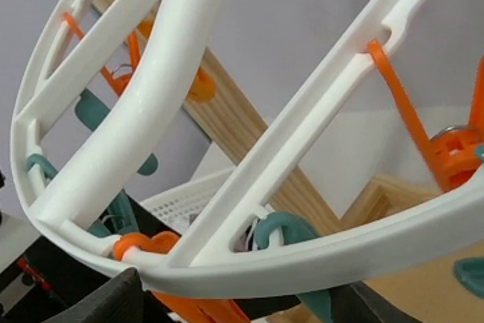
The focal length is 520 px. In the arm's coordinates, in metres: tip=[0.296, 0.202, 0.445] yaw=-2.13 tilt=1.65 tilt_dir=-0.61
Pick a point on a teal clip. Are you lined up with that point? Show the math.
Teal clip: at (296, 231)
Going straight down, the gripper lands at: (237, 277)
Error right in the picture ≈ 0.018 m
Error up in the picture ≈ 0.011 m
Picture right, in the arm's axes = (cos(yaw), sin(yaw)) = (cos(-2.13), sin(-2.13)) = (-0.531, -0.848)
Picture up, in the arm's axes = (-sin(yaw), cos(yaw)) = (0.848, -0.531)
Move = error right × picture right + error up × picture up = 0.018 × (-0.531, -0.848) + 0.011 × (0.848, -0.531) = (0.000, -0.021) m
New position = tip + move = (0.296, 0.202) + (0.000, -0.021) = (0.296, 0.181) m
Length of the move = √(0.000² + (-0.021)²) = 0.021 m
Lined up (within 0.02 m)? 0.021 ≥ 0.02, so no
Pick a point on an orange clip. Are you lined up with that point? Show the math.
Orange clip: at (216, 318)
Going straight down, the gripper lands at: (237, 277)
Error right in the picture ≈ -0.033 m
Error up in the picture ≈ 0.017 m, after correcting for the viewing angle (in raw pixels, the point is below the landing spot)
Picture right, in the arm's axes = (cos(yaw), sin(yaw)) = (cos(-2.13), sin(-2.13)) = (-0.531, -0.848)
Picture up, in the arm's axes = (-sin(yaw), cos(yaw)) = (0.848, -0.531)
Move = error right × picture right + error up × picture up = -0.033 × (-0.531, -0.848) + 0.017 × (0.848, -0.531) = (0.032, 0.019) m
New position = tip + move = (0.296, 0.202) + (0.032, 0.019) = (0.328, 0.221) m
Length of the move = √(0.032² + 0.019²) = 0.037 m
Lined up (within 0.02 m)? 0.037 ≥ 0.02, so no
